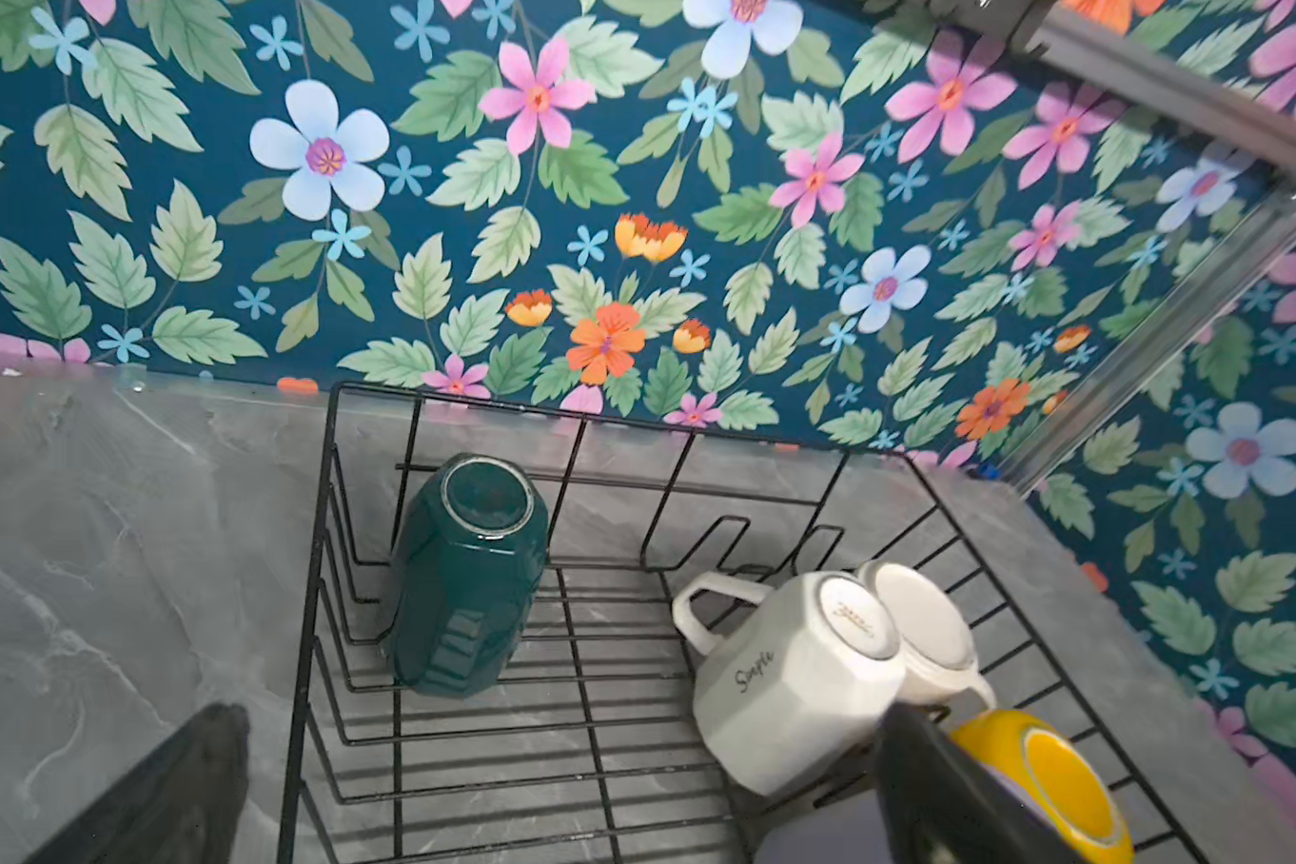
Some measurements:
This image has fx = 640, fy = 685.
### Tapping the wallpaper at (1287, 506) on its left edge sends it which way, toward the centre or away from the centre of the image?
away from the centre

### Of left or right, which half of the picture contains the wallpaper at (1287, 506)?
right

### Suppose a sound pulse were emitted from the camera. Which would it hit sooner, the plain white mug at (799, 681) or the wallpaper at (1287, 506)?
the plain white mug

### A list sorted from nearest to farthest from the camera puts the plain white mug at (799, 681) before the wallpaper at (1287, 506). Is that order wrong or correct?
correct

